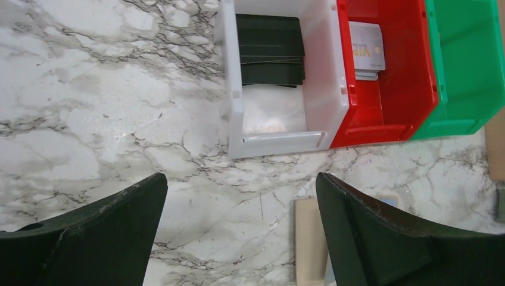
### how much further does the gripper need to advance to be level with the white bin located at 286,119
6in

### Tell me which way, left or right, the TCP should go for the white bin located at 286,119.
Right

